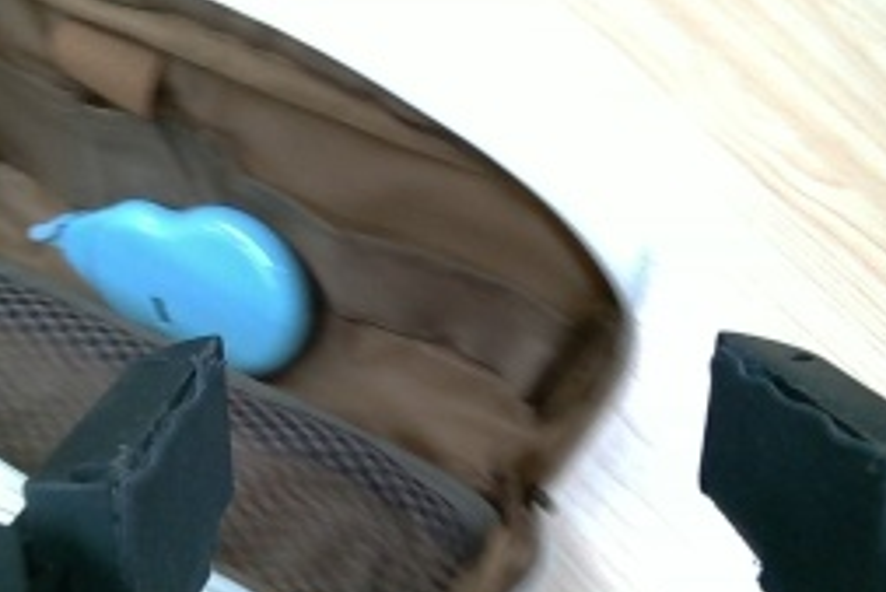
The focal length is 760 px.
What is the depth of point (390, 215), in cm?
18.1
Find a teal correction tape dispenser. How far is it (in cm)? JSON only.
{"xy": [194, 267], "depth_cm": 21.0}
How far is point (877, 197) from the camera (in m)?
0.275
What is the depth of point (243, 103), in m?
0.174
